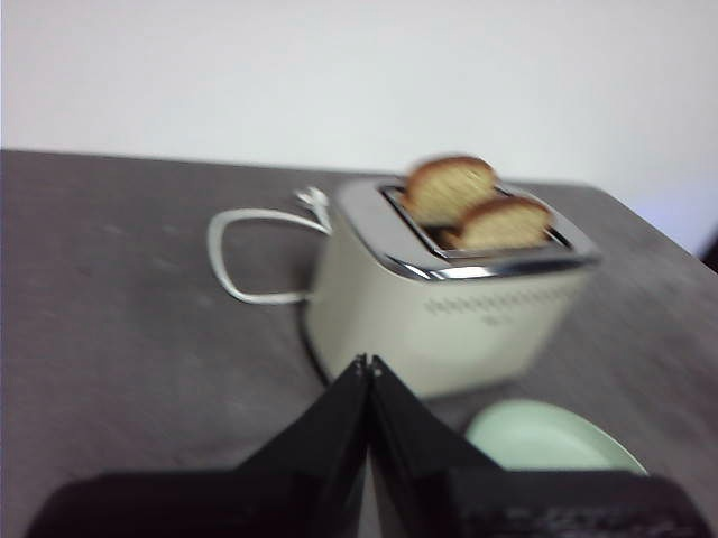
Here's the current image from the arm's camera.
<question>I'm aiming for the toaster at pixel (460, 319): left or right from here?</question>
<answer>Right.</answer>
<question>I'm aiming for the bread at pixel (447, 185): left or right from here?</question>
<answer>Right.</answer>
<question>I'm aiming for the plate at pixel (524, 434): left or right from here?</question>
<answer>Right.</answer>
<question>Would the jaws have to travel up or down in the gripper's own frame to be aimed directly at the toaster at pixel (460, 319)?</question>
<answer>Down.</answer>
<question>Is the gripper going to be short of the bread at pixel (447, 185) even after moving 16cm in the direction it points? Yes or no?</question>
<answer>Yes.</answer>
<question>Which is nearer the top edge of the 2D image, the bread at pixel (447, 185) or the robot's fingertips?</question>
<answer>The bread at pixel (447, 185).</answer>
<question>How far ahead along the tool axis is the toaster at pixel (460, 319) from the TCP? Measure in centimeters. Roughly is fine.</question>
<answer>28cm.</answer>
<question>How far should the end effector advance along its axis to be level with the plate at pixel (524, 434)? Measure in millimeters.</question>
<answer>318mm.</answer>
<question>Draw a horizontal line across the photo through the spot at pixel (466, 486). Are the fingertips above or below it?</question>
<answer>Above.</answer>
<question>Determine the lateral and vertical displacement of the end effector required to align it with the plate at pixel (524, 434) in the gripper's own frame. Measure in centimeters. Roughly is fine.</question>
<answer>16cm right, 26cm down.</answer>
